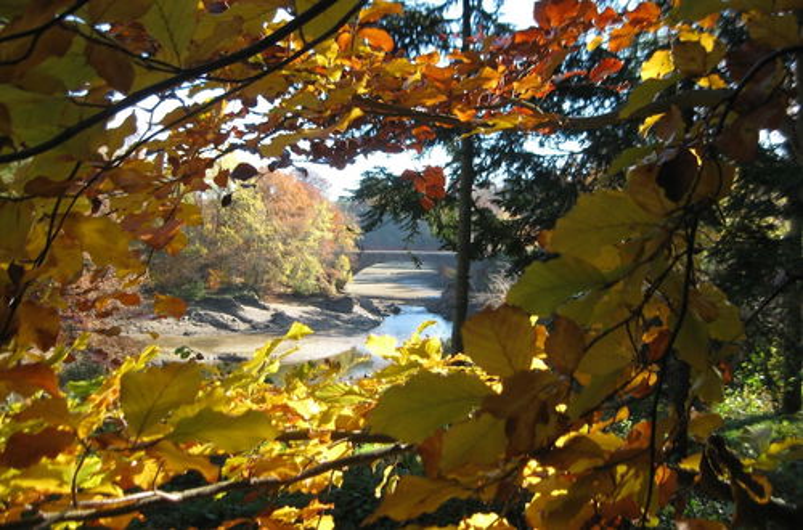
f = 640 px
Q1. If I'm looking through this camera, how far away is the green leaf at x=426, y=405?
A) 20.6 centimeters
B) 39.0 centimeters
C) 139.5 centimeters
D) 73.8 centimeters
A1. B)

